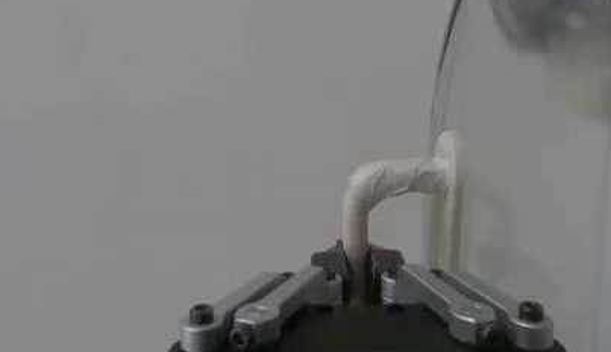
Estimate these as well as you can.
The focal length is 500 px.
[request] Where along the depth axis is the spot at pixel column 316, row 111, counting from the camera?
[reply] 22.4 inches
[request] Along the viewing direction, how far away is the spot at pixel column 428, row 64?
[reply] 21.9 inches
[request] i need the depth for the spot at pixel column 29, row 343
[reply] 24.1 inches
